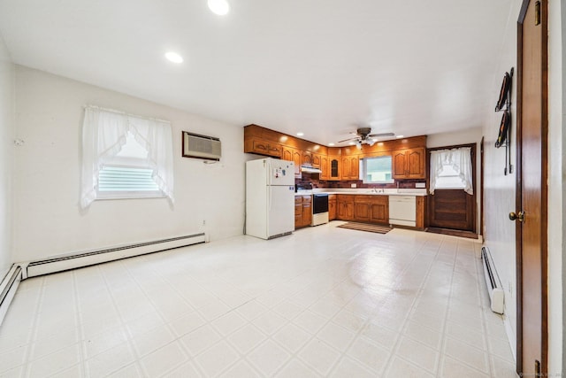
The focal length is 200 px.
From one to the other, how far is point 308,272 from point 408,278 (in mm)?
1177

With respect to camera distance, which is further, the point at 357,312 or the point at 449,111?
the point at 449,111

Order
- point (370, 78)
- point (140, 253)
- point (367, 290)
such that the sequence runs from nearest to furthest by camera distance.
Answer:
1. point (367, 290)
2. point (370, 78)
3. point (140, 253)

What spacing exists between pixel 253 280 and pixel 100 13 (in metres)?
2.79

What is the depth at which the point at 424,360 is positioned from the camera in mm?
1268

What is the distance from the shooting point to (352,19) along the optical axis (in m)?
1.65

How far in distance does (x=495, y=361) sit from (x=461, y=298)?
0.81m

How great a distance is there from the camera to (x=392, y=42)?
6.25 feet

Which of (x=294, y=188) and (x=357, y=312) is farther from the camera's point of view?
(x=294, y=188)

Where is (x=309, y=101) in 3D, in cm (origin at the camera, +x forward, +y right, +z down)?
(322, 41, -139)

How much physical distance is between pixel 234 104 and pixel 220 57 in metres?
1.23

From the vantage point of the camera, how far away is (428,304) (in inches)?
73.5

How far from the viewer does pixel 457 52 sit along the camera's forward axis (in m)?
2.06

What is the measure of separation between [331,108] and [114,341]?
3781 millimetres

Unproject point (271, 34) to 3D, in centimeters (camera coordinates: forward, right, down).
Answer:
(183, -11, -139)

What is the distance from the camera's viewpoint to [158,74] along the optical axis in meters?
2.49

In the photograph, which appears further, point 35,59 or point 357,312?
point 35,59

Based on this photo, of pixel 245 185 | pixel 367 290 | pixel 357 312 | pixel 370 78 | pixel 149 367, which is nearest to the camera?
pixel 149 367

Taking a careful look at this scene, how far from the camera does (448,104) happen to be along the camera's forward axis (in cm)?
333

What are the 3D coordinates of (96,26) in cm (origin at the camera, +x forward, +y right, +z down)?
(174, -160, -140)

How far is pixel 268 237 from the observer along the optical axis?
4156mm

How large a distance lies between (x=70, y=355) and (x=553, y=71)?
9.32ft

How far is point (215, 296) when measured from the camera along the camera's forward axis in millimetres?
2012
